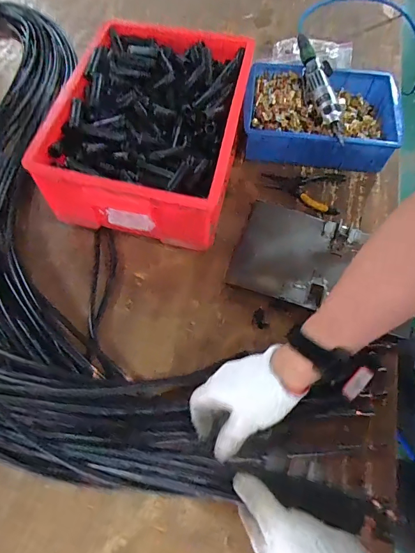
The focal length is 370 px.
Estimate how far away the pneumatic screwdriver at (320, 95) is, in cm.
71.5
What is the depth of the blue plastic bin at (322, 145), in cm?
74.8
